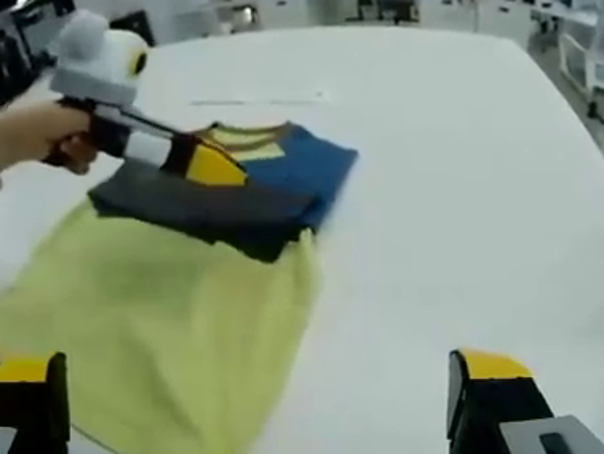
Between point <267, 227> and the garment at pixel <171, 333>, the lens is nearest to the garment at pixel <171, 333>.
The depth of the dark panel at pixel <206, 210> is 14.0 inches.
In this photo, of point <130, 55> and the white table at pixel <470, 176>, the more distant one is the white table at pixel <470, 176>.
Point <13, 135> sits 7.6 inches from the camera.
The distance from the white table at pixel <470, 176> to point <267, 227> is 9.3 inches.
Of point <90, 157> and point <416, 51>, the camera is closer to point <90, 157>.
